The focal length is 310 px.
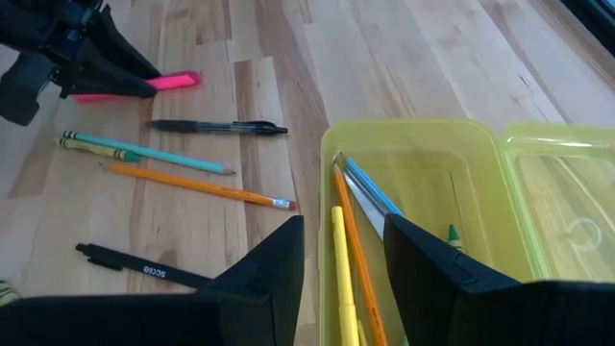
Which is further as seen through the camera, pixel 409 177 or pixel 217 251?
pixel 409 177

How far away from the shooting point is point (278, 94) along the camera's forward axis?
1.065 ft

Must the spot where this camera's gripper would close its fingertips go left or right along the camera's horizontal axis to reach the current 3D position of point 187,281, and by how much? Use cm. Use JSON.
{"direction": "left", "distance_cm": 10.4}

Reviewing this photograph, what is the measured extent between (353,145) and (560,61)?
25.5cm

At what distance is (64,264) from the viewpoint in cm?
24.6

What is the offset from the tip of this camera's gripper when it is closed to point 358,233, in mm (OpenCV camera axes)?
(26, 28, 140)

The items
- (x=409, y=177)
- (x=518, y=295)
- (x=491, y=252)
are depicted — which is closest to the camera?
(x=518, y=295)

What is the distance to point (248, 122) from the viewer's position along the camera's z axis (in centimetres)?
30.2

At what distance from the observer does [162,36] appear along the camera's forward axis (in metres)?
0.377

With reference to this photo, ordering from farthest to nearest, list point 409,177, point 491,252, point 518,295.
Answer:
point 409,177, point 491,252, point 518,295

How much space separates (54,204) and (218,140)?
0.153m

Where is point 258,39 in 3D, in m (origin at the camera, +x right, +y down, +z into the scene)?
(-0.065, -0.160, 0.367)

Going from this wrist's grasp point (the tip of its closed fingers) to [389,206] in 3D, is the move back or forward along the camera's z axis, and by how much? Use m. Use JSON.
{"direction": "forward", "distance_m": 0.137}

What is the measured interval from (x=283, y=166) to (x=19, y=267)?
0.226 metres

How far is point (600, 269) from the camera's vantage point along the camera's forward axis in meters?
0.228

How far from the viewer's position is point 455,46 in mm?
350

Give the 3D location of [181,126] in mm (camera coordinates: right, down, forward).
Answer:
(-129, -48, 304)

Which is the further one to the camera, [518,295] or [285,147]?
[285,147]

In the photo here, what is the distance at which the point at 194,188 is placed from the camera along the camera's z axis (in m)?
0.274

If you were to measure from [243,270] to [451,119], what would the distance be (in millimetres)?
238

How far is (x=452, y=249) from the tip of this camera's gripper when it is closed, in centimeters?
4.1

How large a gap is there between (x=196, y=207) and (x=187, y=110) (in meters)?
0.112

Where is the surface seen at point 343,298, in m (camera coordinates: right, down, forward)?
(0.022, 0.089, 0.223)

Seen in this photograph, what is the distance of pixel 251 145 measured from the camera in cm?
29.5

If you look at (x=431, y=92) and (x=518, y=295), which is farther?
(x=431, y=92)

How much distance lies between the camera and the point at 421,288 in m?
0.073

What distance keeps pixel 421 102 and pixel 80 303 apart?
12.63 inches
